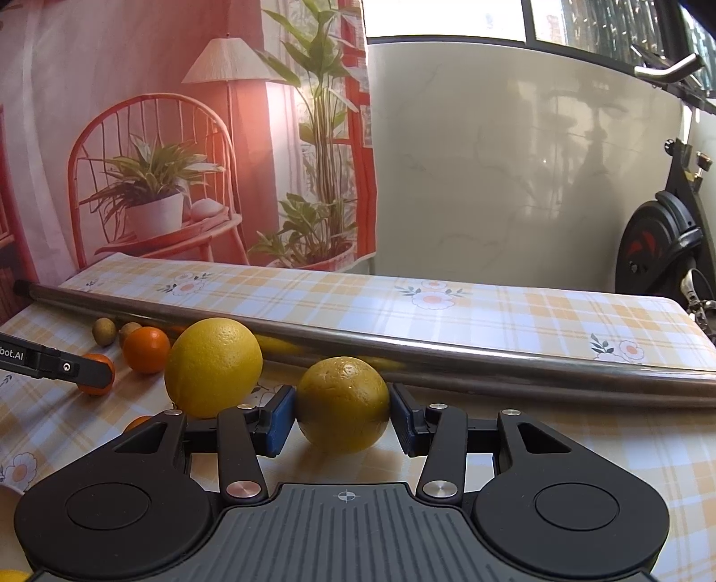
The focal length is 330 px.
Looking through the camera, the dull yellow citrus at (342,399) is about 12 centimeters away.
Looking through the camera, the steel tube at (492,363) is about 17 centimeters away.
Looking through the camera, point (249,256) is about 86 centimeters away.
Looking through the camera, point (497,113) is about 93 centimeters away.
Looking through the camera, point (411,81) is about 96 centimeters away.
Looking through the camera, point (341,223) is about 103 centimeters away.
